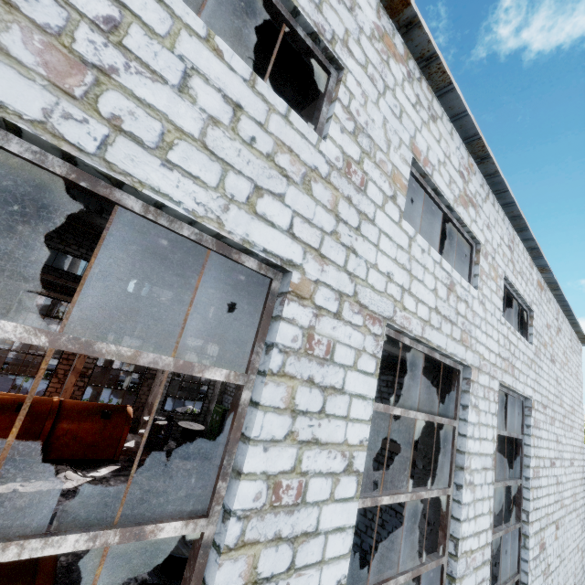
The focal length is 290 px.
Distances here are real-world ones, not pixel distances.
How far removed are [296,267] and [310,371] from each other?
3.24 feet

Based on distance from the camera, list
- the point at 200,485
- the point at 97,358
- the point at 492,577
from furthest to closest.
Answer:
the point at 97,358 > the point at 200,485 > the point at 492,577

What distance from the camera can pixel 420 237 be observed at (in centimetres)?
431

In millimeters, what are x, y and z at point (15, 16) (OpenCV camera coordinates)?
(-1454, -1449, 1538)

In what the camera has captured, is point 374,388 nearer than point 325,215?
No

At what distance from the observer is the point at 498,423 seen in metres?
8.68

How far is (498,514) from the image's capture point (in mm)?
8000

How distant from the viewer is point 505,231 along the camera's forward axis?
7184 mm

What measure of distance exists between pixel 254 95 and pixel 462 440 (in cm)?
594

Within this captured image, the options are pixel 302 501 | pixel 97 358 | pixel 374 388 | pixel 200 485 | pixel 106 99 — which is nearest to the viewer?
pixel 106 99

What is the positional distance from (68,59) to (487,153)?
669 cm

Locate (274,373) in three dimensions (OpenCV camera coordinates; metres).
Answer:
(-0.15, 0.69, 2.49)

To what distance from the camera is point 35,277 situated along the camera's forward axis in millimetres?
14586

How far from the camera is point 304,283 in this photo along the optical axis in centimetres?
277

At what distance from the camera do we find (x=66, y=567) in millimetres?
7062

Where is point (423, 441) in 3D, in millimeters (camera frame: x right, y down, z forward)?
(2715, 3094, 6055)

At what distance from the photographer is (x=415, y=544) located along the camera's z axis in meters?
5.54

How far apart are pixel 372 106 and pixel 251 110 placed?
1970 millimetres

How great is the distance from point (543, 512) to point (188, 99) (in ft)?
40.8

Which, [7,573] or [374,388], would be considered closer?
[374,388]

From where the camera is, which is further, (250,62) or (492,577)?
(492,577)

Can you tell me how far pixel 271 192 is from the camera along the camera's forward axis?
257 cm

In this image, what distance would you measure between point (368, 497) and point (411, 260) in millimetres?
3068
